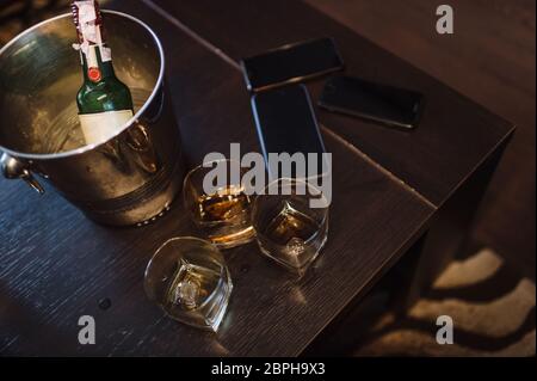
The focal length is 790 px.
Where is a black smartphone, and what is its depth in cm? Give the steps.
Position in the image: (372, 102)
Edges: (322, 91), (421, 111)
Size in the image = √((421 − 322)² + (111 − 91)²) = 101 px
True size ≈ 13.4 cm
Depth = focal length × true size ÷ size in the image = 790 × 13.4 ÷ 101 = 104.8 cm
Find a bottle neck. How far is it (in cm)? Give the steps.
Position in the image: (97, 65)
Edges: (96, 84), (97, 45)
Size in the image = √((97 − 96)² + (84 − 45)²) = 39 px
True size ≈ 4.3 cm
Depth = focal length × true size ÷ size in the image = 790 × 4.3 ÷ 39 = 87.1 cm
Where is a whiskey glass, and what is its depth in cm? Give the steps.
Position in the image: (291, 222)
Edges: (285, 179), (300, 275)
Size in the image = √((300 − 285)² + (275 − 179)²) = 97 px
True size ≈ 11.7 cm
Depth = focal length × true size ÷ size in the image = 790 × 11.7 ÷ 97 = 95.3 cm
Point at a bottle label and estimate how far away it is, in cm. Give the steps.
Position in the image: (103, 124)
Edges: (82, 131), (131, 115)
Size in the image = √((131 − 82)² + (131 − 115)²) = 52 px
True size ≈ 6.0 cm
Depth = focal length × true size ÷ size in the image = 790 × 6.0 ÷ 52 = 91.2 cm
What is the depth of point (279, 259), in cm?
92.5
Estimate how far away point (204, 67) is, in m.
1.110
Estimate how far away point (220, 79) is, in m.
1.097
